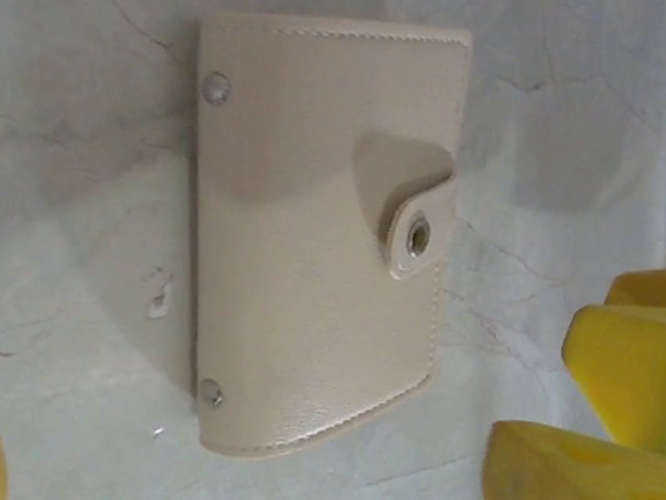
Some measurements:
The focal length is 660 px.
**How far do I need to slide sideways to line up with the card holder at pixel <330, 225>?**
Right 0.8 inches.

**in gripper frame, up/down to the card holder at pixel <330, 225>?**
Up 0.1 inches.

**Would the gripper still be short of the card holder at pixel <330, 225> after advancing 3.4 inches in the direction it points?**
Nope.

